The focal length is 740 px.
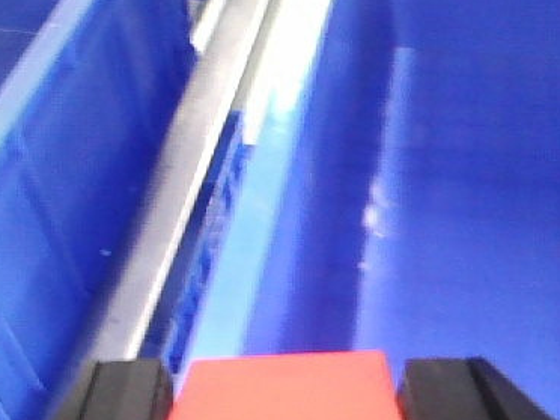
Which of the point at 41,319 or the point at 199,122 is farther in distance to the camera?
the point at 199,122

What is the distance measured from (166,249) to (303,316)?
0.11 metres

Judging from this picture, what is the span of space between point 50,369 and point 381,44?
0.38 metres

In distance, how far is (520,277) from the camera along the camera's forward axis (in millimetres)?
471

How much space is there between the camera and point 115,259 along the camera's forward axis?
0.48 meters

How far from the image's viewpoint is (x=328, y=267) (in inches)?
18.92

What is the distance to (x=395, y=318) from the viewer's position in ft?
1.49

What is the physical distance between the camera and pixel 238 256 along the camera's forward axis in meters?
0.27

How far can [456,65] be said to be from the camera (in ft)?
2.05

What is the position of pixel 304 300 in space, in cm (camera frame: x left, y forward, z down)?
(-1.4, 42.7, 5.2)

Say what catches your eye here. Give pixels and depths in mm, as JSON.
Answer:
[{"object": "gray metal strip", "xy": [206, 128], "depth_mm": 563}]

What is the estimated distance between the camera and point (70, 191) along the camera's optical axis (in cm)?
42.7

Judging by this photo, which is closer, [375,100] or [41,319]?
[41,319]

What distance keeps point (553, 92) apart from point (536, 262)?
0.592ft

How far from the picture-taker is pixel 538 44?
0.62 metres

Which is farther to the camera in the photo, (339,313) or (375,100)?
(375,100)

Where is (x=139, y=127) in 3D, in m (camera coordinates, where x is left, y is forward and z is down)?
(0.099, 0.524, -0.059)

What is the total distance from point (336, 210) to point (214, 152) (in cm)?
11.4
